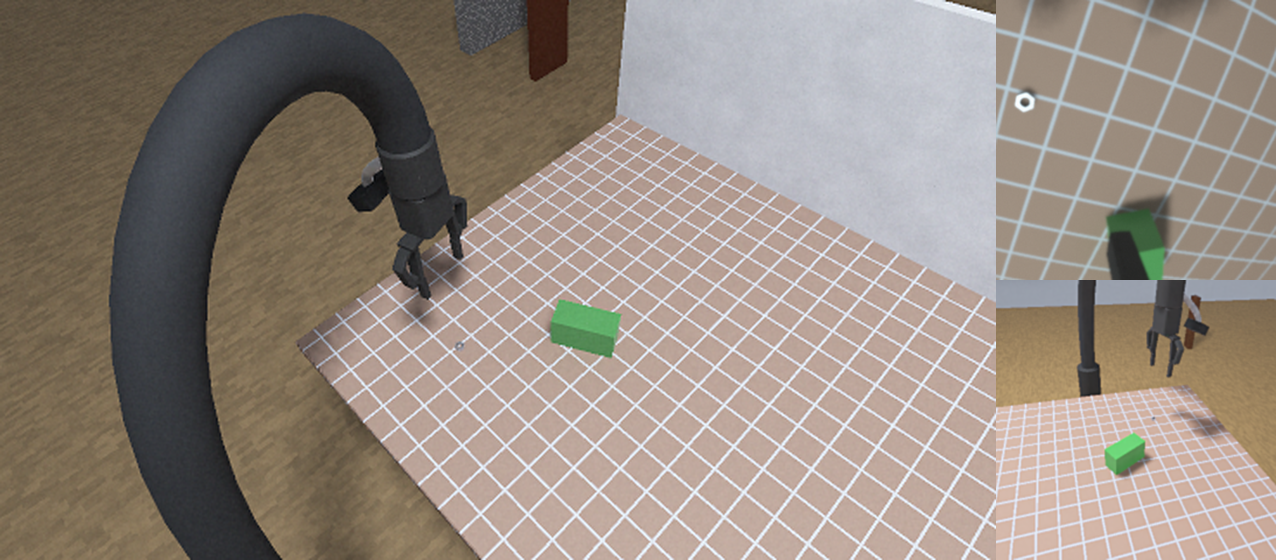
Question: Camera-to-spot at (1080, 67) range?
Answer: 0.252 m.

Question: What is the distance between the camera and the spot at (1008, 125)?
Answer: Maybe 0.258 m.

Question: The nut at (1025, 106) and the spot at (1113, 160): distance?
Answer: That's roughly 0.088 m.

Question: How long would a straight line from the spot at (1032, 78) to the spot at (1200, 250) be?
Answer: Somewhere around 0.261 m.

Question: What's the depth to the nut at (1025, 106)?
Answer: It's 0.251 m away.

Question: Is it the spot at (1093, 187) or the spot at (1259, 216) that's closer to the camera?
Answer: Closer: the spot at (1093, 187)

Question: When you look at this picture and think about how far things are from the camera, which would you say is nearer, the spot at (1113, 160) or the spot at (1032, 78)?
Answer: the spot at (1032, 78)

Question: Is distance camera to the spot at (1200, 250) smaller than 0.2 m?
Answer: no

